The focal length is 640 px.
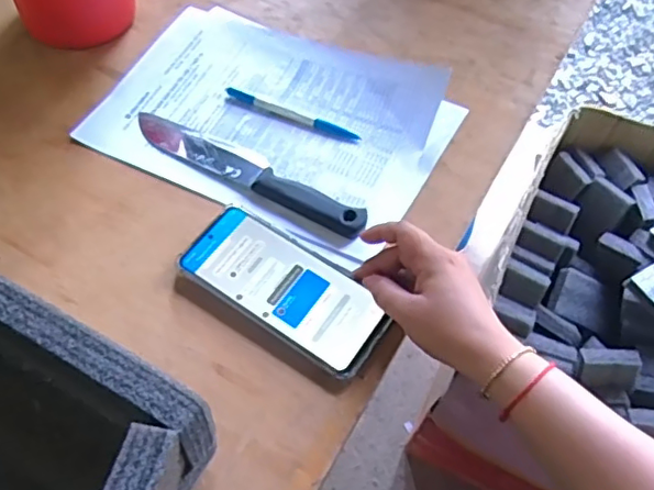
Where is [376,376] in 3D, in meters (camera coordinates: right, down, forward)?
(0.037, 0.098, 0.478)

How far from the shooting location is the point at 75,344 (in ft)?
1.216

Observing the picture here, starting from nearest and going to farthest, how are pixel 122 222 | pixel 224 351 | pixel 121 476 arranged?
1. pixel 121 476
2. pixel 224 351
3. pixel 122 222

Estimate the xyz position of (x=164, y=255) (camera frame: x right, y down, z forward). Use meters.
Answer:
(-0.134, 0.009, 0.523)

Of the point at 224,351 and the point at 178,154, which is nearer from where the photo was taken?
the point at 224,351

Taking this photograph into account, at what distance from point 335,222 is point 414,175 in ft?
0.311

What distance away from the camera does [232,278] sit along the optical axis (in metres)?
0.501

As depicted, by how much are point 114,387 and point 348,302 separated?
0.655 ft

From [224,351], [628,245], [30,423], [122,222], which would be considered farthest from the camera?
[628,245]

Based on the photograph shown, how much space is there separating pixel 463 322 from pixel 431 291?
0.031 metres

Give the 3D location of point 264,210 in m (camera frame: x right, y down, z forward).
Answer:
(-0.054, -0.030, 0.546)

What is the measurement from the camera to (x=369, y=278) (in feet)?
1.631

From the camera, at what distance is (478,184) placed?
1.904ft

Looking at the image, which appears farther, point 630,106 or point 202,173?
point 630,106

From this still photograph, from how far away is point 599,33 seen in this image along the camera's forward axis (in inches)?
77.62

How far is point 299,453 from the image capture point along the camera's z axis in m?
0.448

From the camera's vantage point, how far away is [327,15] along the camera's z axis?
0.684 metres

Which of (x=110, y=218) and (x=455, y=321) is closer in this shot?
(x=455, y=321)

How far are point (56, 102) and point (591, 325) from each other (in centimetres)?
82.3

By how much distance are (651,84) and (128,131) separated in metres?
1.759

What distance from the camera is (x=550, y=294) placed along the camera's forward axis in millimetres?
999

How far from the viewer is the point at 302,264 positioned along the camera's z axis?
20.19 inches

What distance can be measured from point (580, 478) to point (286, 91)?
42.1 centimetres
